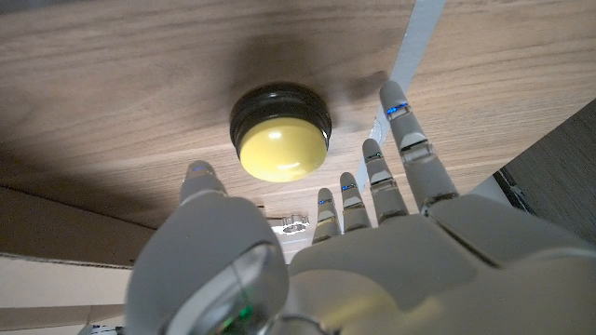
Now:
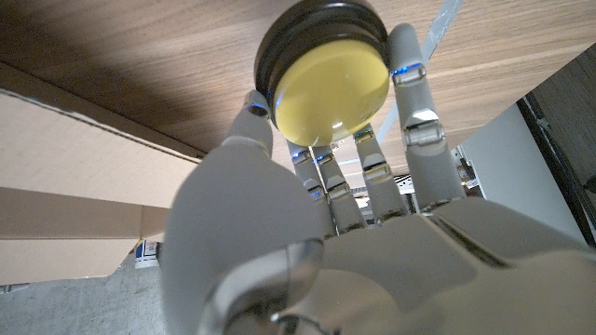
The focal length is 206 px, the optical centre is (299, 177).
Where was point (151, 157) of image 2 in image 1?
[84, 272]
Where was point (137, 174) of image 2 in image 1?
[70, 285]
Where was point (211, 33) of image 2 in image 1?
[165, 155]
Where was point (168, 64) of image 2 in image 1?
[125, 174]
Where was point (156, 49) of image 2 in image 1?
[114, 165]
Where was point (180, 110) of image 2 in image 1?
[140, 203]
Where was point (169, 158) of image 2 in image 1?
[104, 270]
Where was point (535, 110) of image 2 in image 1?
[508, 179]
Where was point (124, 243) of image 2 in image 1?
[66, 330]
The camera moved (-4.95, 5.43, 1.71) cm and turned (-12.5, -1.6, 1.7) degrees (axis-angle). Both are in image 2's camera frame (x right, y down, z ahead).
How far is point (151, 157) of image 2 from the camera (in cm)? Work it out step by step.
Same point in image 1: (84, 272)
Lens distortion: small, but non-square pixels can throw off triangulation
Depth by eye ≈ 17.3 cm
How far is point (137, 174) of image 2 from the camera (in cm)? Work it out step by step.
Same point in image 1: (70, 285)
Lens distortion: small, but non-square pixels can throw off triangulation
Depth by eye ≈ 18.8 cm
